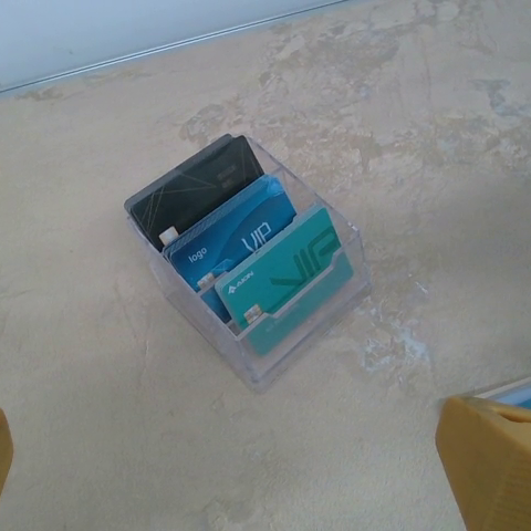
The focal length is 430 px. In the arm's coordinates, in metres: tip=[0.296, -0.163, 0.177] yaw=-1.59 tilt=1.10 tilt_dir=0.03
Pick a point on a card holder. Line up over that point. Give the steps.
Card holder: at (260, 351)
Where the gripper would land: (247, 513)
Gap right in the image ≈ 0.010 m
Gap up in the image ≈ 0.081 m
Image right, in the arm's axes = (cos(yaw), sin(yaw)) = (cos(-1.59), sin(-1.59)) = (-0.019, -1.000)
Image up, in the arm's axes = (-sin(yaw), cos(yaw)) = (1.000, -0.019)
Move = gap right * image right + gap up * image up = 0.010 * (-0.019, -1.000) + 0.081 * (1.000, -0.019) = (0.081, -0.012) m
Goal = tip + move = (0.296, -0.163) + (0.081, -0.012) = (0.377, -0.175) m
Length of the move = sqrt(0.081^2 + (-0.012)^2) = 0.082 m
Lined up to begin with (within 0.02 m)? 0.082 >= 0.02, so no
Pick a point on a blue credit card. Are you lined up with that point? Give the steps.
Blue credit card: at (243, 224)
Where the gripper would land: (247, 513)
Gap right in the image ≈ 0.004 m
Gap up in the image ≈ 0.148 m
Image right, in the arm's axes = (cos(yaw), sin(yaw)) = (cos(-1.59), sin(-1.59)) = (-0.019, -1.000)
Image up, in the arm's axes = (-sin(yaw), cos(yaw)) = (1.000, -0.019)
Move = gap right * image right + gap up * image up = 0.004 * (-0.019, -1.000) + 0.148 * (1.000, -0.019) = (0.148, -0.007) m
Goal = tip + move = (0.296, -0.163) + (0.148, -0.007) = (0.444, -0.170) m
Length of the move = sqrt(0.148^2 + (-0.007)^2) = 0.148 m
Lined up (within 0.02 m)? 0.148 >= 0.02, so no
